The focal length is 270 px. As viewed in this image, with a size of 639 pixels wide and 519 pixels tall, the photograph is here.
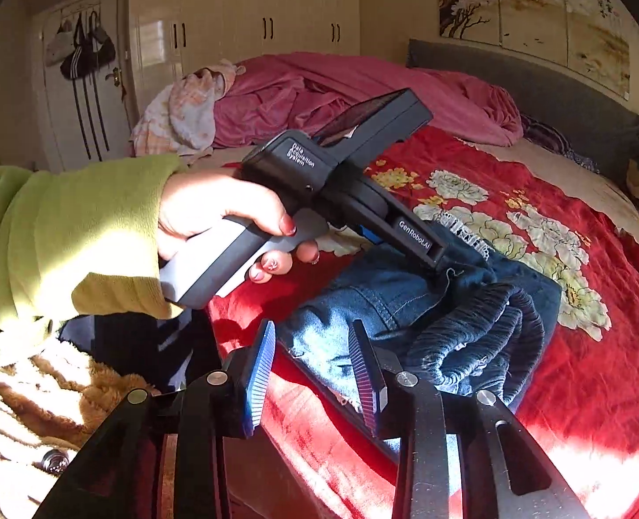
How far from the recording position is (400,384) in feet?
0.24

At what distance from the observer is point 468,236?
0.770 feet

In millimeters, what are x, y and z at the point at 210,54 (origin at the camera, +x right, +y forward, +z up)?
(-849, 1550, 1626)

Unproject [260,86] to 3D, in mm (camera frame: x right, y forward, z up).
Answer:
(-166, 647, 497)

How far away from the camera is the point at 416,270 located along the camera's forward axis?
209 mm

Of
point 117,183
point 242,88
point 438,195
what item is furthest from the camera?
point 242,88

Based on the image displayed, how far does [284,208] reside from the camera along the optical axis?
161 millimetres

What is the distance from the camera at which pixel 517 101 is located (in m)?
1.32

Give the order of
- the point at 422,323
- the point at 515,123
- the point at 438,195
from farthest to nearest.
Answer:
the point at 515,123 > the point at 438,195 > the point at 422,323

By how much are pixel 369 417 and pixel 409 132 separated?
160 mm

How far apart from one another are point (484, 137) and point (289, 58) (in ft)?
2.46

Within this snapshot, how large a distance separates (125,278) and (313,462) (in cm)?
18.2

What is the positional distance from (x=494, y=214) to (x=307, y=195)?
1.092 feet

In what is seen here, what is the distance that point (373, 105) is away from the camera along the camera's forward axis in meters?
0.15

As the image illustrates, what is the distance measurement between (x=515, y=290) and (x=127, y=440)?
21.4 cm

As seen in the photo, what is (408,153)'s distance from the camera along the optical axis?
22.11 inches

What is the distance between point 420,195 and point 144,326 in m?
0.41

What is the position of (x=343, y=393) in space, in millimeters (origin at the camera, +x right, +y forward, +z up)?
(16, 159, -87)

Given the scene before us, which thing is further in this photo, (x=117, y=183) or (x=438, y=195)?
(x=438, y=195)

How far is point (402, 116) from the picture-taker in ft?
0.49

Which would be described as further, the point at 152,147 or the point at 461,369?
the point at 152,147

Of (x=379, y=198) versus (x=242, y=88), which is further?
(x=242, y=88)

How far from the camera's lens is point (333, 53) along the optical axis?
2.19 m
